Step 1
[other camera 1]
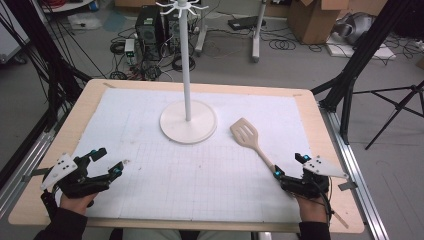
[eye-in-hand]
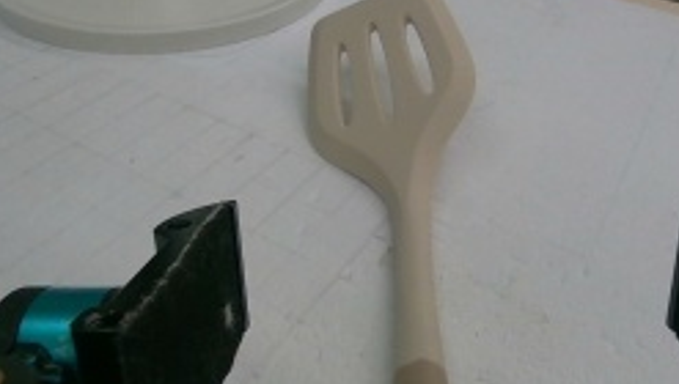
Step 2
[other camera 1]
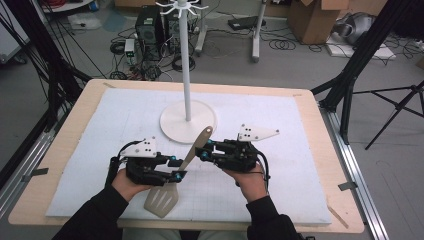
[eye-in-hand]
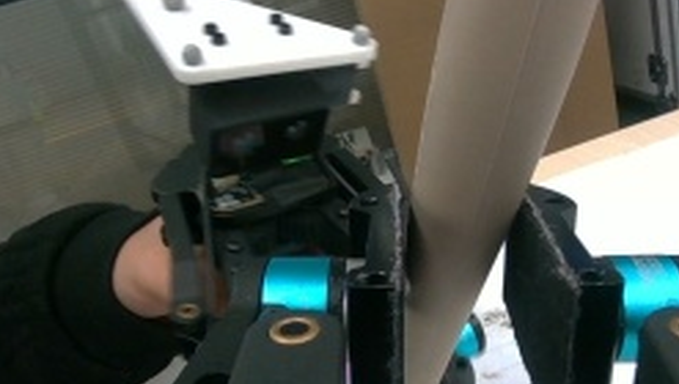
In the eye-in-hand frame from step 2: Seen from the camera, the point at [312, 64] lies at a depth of 0.196m.
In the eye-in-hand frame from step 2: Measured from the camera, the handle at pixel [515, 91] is 0.083m away.
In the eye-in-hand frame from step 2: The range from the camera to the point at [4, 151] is 1.917m.
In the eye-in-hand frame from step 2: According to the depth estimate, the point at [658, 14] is 1.952m from the camera.
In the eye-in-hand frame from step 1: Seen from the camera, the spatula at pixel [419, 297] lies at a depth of 0.197m.
